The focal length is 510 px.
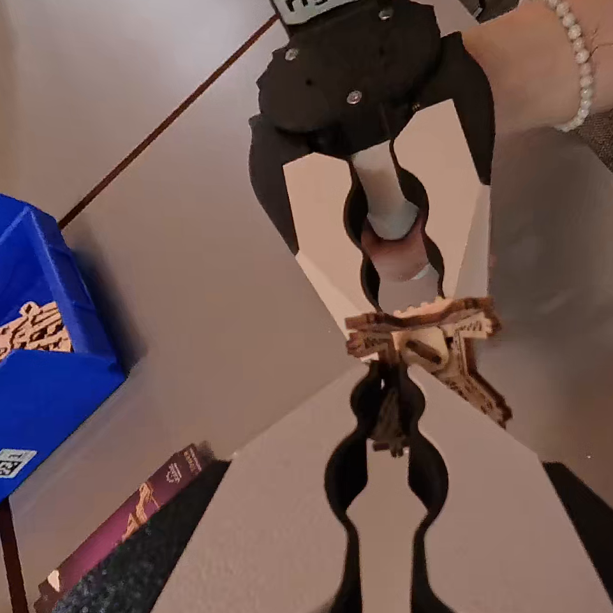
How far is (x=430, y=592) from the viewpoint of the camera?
2.49 inches

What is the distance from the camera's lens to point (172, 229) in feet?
1.740

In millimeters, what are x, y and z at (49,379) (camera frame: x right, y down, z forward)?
(-201, 65, 443)

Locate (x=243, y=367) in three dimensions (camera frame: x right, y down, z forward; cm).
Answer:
(-4.7, 5.3, 42.2)

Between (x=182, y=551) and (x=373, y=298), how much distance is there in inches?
4.60

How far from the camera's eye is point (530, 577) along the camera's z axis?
6.4 cm

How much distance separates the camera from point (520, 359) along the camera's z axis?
303 mm

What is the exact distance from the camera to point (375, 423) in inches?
5.05

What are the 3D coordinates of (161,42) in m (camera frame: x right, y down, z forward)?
(-0.143, -0.264, 0.651)

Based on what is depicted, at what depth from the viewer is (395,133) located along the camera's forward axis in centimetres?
21.9

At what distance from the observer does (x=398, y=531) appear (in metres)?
0.301

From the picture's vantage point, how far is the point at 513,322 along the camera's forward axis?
0.315 metres

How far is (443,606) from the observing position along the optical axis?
61 millimetres
